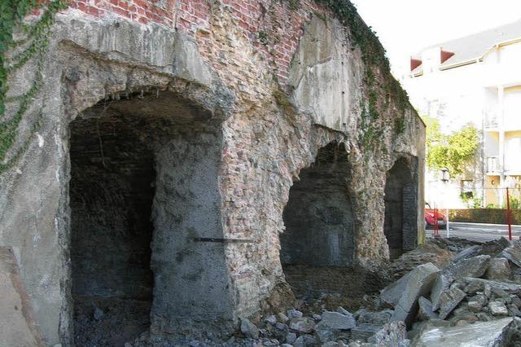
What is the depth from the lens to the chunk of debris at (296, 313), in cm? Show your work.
Opposite edges: (287, 314), (303, 313)
Actual size across the view ≈ 19.7 cm
Size in the image = sqrt((303 - 287)^2 + (314 - 313)^2) = 16 px
Focal length ≈ 590 px
Distance = focal length * actual size / size in the image = 590 * 19.7 / 16 = 726.4 cm
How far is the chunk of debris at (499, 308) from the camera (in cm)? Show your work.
Opposite edges: (489, 309), (507, 309)
Actual size across the view ≈ 19.7 cm
Size in the image = 507 - 489 = 18 px
Distance = focal length * actual size / size in the image = 590 * 19.7 / 18 = 645.7 cm
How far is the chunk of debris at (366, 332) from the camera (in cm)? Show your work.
Opposite edges: (350, 336), (383, 326)
Actual size across the view ≈ 37.8 cm
Size in the image = sqrt((383 - 350)^2 + (336 - 326)^2) = 34 px
Distance = focal length * actual size / size in the image = 590 * 37.8 / 34 = 655.9 cm
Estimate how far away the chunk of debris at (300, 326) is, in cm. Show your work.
Opposite edges: (288, 325), (315, 325)
Actual size across the view ≈ 31.0 cm
Size in the image = 315 - 288 = 27 px
Distance = focal length * actual size / size in the image = 590 * 31.0 / 27 = 677.4 cm
